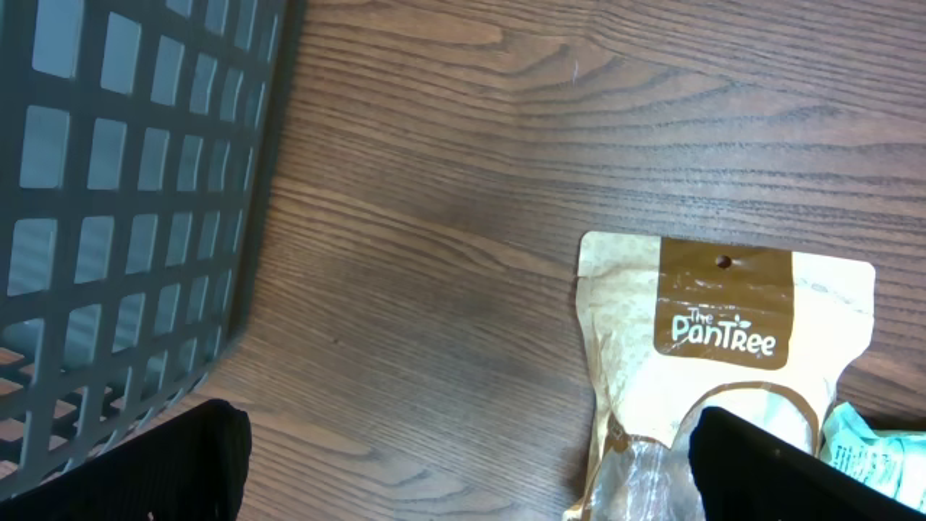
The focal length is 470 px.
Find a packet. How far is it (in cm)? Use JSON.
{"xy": [728, 326], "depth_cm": 24.6}
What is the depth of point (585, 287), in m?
0.28
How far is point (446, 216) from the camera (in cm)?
29.5
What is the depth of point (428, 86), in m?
0.29
